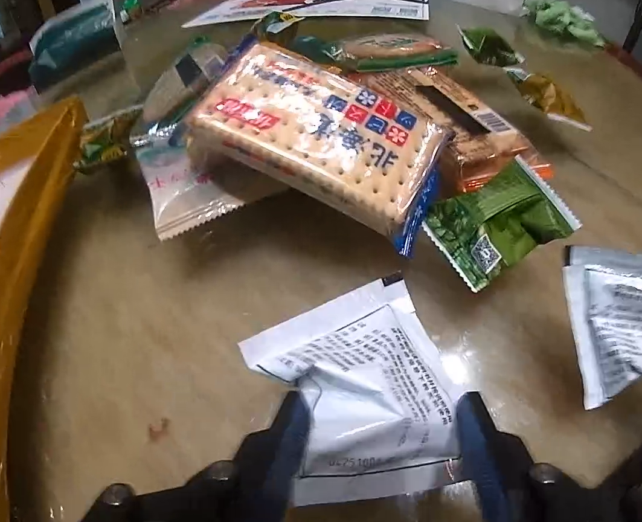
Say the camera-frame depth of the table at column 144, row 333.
about 7.2 inches
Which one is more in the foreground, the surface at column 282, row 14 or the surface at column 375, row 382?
the surface at column 375, row 382
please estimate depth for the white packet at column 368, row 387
about 4.4 inches
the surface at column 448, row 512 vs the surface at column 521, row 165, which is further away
the surface at column 521, row 165
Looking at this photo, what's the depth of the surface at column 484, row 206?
about 5.6 inches
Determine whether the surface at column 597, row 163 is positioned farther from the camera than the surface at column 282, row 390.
yes
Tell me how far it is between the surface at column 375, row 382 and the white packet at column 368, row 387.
about 0.1 inches
